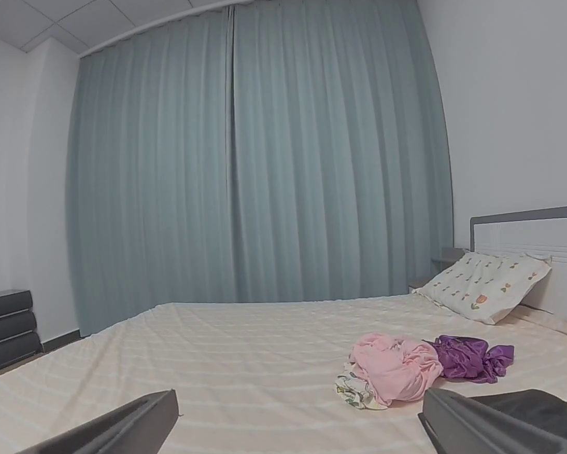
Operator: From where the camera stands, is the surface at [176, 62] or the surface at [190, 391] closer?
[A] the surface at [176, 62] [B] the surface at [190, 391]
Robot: [B]
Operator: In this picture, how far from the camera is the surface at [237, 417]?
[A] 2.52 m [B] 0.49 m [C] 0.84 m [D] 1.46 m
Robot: [B]
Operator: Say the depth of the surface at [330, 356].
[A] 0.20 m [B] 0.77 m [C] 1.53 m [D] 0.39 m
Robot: [B]
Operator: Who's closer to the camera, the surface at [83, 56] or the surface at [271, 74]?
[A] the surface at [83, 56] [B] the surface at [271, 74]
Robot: [B]
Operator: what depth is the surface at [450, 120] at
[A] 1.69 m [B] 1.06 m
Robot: [A]
